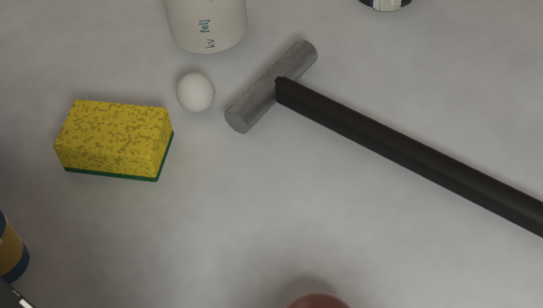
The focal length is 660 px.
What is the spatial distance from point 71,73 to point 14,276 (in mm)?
231

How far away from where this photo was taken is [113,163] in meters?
0.554

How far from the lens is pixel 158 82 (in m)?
0.642

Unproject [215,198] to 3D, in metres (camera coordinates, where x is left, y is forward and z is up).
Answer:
(0.047, 0.552, -0.038)

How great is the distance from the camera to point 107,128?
560mm

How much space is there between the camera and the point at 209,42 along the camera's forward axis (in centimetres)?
64.2

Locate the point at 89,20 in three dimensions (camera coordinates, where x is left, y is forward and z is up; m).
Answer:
(0.197, 0.705, 0.144)

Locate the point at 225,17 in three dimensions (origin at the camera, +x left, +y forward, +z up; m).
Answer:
(0.044, 0.627, 0.130)

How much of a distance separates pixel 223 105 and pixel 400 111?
6.42 inches

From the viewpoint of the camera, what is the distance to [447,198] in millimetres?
540

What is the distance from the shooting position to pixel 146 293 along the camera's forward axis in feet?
1.644

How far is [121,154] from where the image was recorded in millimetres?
542

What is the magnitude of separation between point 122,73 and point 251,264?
255 mm

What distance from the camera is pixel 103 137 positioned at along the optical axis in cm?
55.4

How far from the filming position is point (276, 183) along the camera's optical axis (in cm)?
55.8
